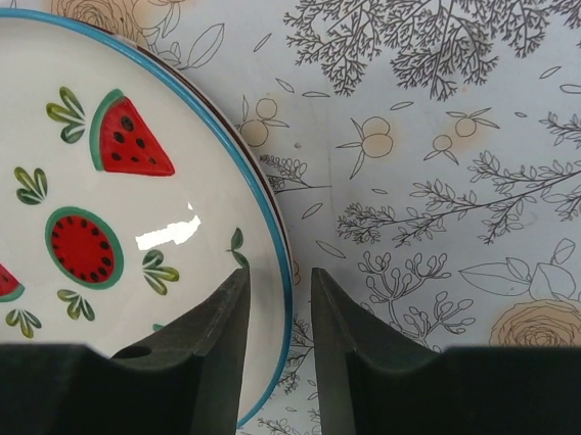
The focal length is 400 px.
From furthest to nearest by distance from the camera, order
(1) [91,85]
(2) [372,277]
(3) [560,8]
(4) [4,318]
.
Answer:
(4) [4,318], (2) [372,277], (1) [91,85], (3) [560,8]

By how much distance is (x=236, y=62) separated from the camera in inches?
5.93

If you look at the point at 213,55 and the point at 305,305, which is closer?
the point at 213,55

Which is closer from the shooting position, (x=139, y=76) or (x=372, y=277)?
(x=139, y=76)

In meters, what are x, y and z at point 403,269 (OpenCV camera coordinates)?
(0.046, 0.021, 0.165)

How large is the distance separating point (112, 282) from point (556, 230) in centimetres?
18.5

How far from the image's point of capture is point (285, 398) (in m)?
0.208

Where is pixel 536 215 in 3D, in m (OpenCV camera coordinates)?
(0.088, -0.001, 0.145)

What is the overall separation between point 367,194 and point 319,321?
0.061m

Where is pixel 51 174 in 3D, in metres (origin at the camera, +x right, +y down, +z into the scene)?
(-0.103, -0.019, 0.170)

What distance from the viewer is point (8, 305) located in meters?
0.209

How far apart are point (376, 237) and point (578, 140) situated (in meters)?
0.075

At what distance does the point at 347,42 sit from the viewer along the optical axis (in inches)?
5.47

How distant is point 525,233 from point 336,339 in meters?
0.102

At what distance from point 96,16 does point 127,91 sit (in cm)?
4.0

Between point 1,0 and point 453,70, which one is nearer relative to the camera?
point 453,70

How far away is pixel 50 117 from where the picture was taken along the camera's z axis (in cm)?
15.9

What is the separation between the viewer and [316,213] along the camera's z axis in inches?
6.51

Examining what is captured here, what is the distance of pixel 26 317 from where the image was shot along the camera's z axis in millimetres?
209

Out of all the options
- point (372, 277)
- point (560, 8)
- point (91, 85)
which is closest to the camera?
point (560, 8)

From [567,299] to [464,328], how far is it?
0.127ft

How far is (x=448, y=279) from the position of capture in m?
0.162

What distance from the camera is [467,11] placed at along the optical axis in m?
0.127
